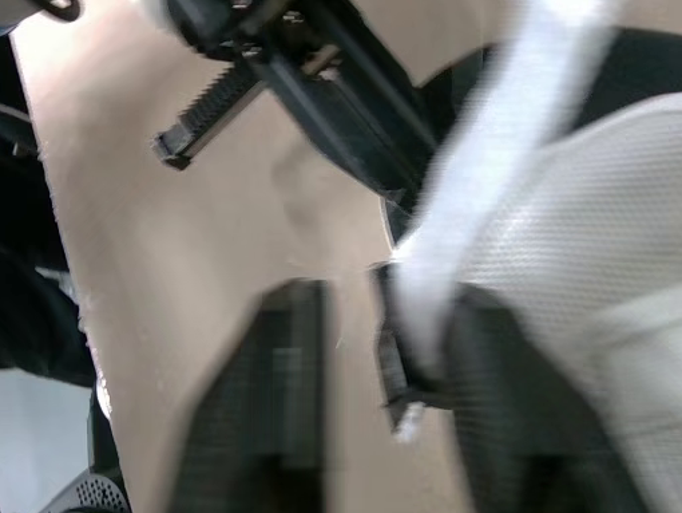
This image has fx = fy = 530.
- Say the depth of point [494, 343].
- 7.6 cm
- Distance, point [99, 135] to point [373, 133]?
- 19.0 cm
- Check whether the distance from the camera to point [179, 201] exceeds 40 cm. Return a boolean.
- False
- From the camera's point of view, is point [92, 216] or point [233, 115] farther away?
- Point [92, 216]
- How far does point [179, 201] sit from point [494, 343]?
- 17.7 cm
- which one closer to camera, point [373, 133] or point [99, 135]?
- Point [373, 133]
- Is it more than 50 cm from the camera to point [84, 319]? Return a boolean.
- False
